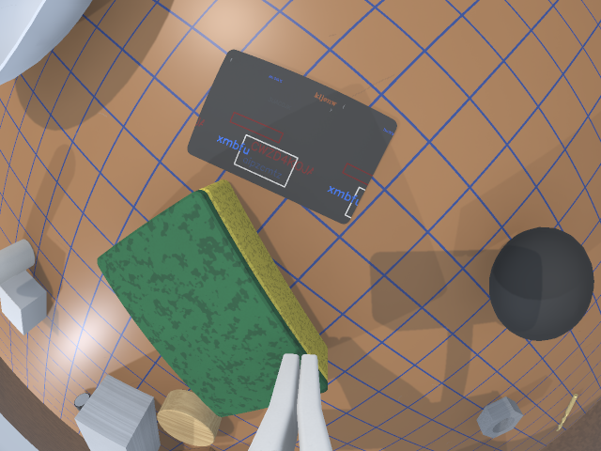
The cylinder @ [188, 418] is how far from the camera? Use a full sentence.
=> Seen from the camera, the cylinder @ [188, 418] lies at a depth of 16.5 cm.
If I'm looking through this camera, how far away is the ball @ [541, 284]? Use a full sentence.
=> From the viewpoint of this photo, the ball @ [541, 284] is 9.0 cm away.
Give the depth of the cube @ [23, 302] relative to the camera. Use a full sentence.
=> The camera is separated from the cube @ [23, 302] by 15.2 cm.
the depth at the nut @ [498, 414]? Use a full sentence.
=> The distance from the camera to the nut @ [498, 414] is 15.7 cm.
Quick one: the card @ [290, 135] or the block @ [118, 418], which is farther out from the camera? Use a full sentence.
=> For the block @ [118, 418] versus the card @ [290, 135], the deeper object is the block.
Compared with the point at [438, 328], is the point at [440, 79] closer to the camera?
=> Yes.
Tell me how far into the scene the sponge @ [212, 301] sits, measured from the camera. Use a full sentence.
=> The camera is separated from the sponge @ [212, 301] by 11.8 cm.
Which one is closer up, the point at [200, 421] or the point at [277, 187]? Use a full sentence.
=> Of the point at [200, 421] and the point at [277, 187], nearest the camera position is the point at [277, 187].
